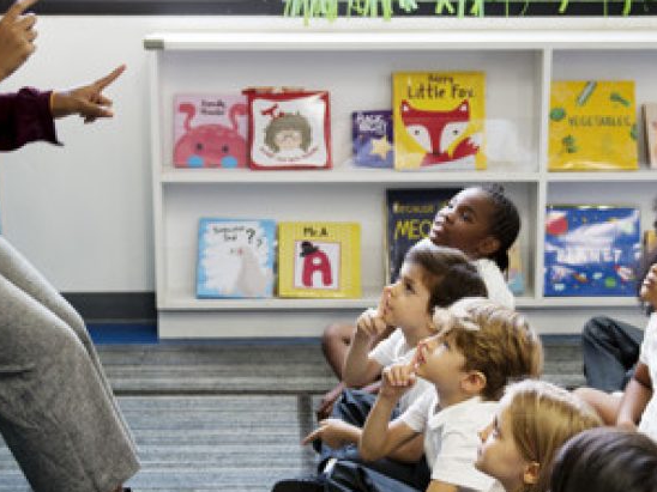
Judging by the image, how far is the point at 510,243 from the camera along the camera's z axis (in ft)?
10.8

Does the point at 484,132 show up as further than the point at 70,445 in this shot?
Yes

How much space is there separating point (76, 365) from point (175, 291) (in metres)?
1.60

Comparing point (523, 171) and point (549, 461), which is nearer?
point (549, 461)

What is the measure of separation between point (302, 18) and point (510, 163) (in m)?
0.73

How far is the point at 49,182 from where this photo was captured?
4216 mm

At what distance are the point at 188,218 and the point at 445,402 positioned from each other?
71.9 inches

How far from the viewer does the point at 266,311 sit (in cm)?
415

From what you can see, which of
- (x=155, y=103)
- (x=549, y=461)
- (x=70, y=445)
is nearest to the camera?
(x=549, y=461)

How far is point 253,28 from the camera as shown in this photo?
4.13m

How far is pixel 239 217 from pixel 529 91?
92 cm

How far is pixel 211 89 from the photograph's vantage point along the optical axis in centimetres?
415

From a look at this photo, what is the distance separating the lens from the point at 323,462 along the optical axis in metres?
3.10

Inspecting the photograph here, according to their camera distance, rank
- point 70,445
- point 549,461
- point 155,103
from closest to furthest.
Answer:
point 549,461
point 70,445
point 155,103

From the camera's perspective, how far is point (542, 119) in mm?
4004

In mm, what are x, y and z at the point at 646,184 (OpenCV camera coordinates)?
(941, -181, 4236)

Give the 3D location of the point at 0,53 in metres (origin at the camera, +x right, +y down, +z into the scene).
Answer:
(-0.55, -0.32, 2.42)

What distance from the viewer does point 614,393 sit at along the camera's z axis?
10.7ft

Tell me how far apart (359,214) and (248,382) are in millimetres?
703

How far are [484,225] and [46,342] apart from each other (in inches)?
43.5

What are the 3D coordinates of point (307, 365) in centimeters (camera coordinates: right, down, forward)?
(-6, 33, 393)

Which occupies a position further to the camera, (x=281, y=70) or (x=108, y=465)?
(x=281, y=70)

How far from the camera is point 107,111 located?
2.83 m
